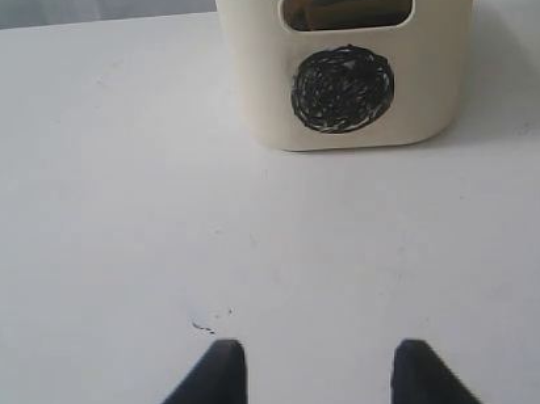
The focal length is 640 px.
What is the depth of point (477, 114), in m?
0.452
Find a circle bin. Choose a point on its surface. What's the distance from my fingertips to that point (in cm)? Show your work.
Where the fingertips would meet: pixel (319, 385), depth ≈ 12.0 cm
Circle bin: pixel (346, 45), depth ≈ 35.8 cm
Forward = object depth - fingertip depth = 35.8 - 12.0 = 23.8 cm
Right of the fingertips ≈ 1.8 cm
Down from the fingertips ≈ -12.5 cm
Straight-line distance = sqrt(forward^2 + right^2 + down^2) = sqrt(23.8^2 + 1.8^2 + (-12.5)^2) = 26.9 cm
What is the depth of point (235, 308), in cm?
31.2
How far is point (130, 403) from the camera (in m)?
0.270
